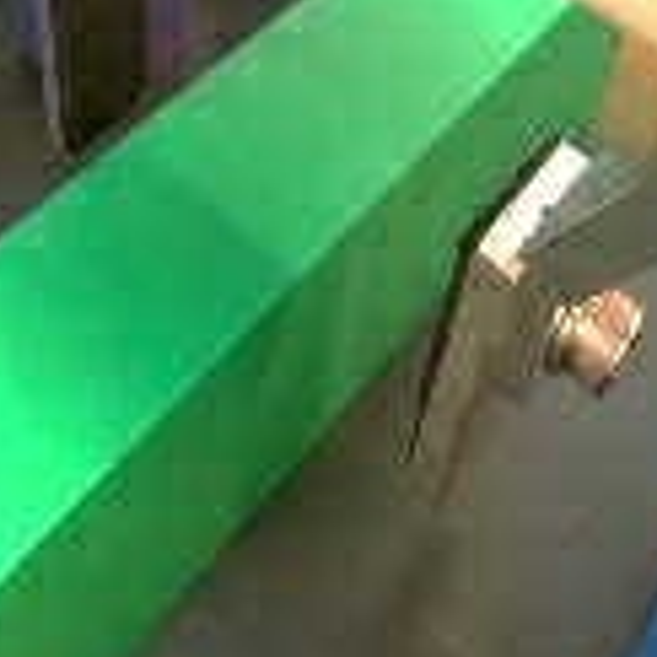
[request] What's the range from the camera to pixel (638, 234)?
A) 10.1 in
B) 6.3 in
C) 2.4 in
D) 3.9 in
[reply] D
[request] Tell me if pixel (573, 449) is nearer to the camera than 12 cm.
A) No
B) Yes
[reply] A
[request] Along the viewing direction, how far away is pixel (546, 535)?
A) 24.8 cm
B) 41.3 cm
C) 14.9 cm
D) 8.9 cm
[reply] C
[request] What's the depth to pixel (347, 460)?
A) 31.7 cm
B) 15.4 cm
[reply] B
